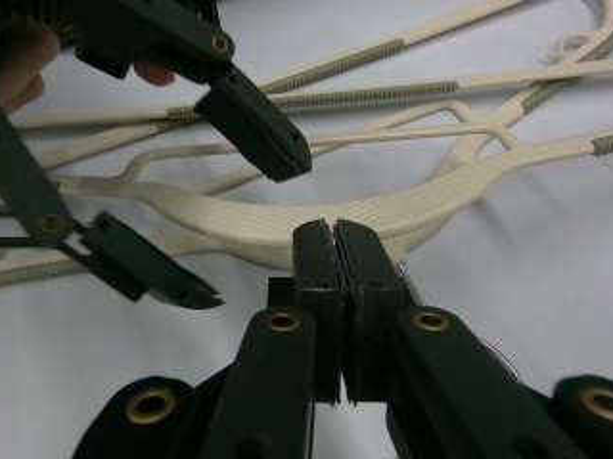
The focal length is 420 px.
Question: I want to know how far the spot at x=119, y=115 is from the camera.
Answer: Roughly 22.7 cm.

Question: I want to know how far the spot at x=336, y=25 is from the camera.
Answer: Roughly 26.3 cm.

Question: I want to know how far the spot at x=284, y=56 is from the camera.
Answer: Roughly 24.9 cm.

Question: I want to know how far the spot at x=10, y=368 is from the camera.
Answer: Roughly 15.7 cm.

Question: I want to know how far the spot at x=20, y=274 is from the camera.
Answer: Roughly 17.5 cm.

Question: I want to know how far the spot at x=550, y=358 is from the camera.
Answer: Roughly 15.0 cm.

